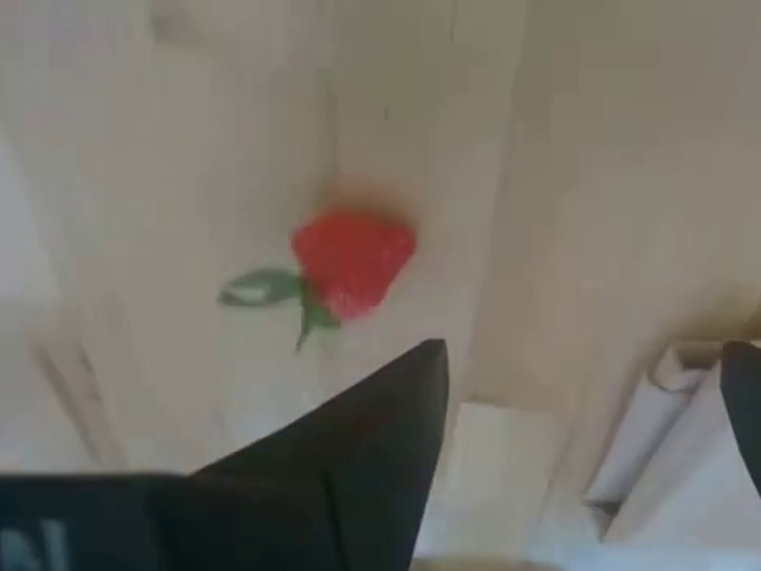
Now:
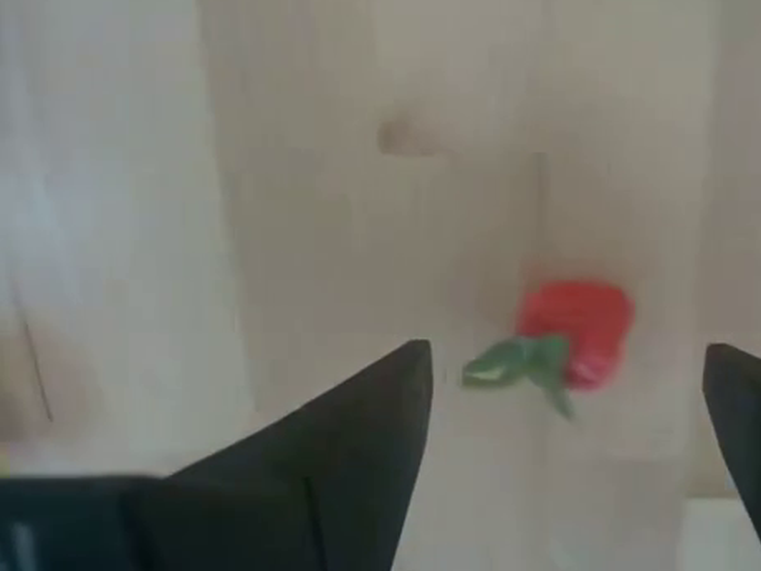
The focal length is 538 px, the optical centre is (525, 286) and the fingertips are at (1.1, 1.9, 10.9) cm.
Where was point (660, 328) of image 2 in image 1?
[442, 267]
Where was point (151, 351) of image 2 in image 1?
out of view
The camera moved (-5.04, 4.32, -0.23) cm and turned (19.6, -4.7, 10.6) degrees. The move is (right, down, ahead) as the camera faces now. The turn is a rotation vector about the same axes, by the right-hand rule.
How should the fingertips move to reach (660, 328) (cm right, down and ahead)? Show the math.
Same point in image 1: (442, 267)
Lens distortion: small
Corrected for the turn = (442, 267) rotated by (-19.6, 4.7, -10.6) degrees = (499, 467)
Parallax in x = 499 − 660 = -161 px
Pixels from centre = 499 − 525 = -26 px
Depth = (focal length × move right − pixels from centre × move ahead) ÷ parallax = (538 × (-5.04) − (-26) × (-0.23)) ÷ (-161) = (-2711.52 − 5.98) ÷ (-161) = -2717.5 ÷ (-161) = 16.9 cm
Right of the camera = (x − centre x) × depth ÷ focal length = (660 − 525) × 16.9 ÷ 538 = 4.2 cm
Down from the camera = (y − centre y) × depth ÷ focal length = (328 − 286) × 16.9 ÷ 538 = 1.3 cm
Offset = (right, down, depth) − fingertips = (4.2, 1.3, 16.9) − (1.1, 1.9, 10.9) = (3.1, -0.6, 6.0) cm
Between the fingers? no
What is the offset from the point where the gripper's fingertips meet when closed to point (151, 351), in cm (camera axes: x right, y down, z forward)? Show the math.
Same point in image 1: out of view, so can't triangulate
Depth by eye ≈ 17.0 cm
Right of the camera ≈ -12.0 cm
Down from the camera ≈ 2.1 cm
Offset = (right, down, depth) − fingertips = (-12.0, 2.1, 17.0) − (1.1, 1.9, 10.9) = (-13.1, 0.2, 6.1) cm
Between the fingers? no
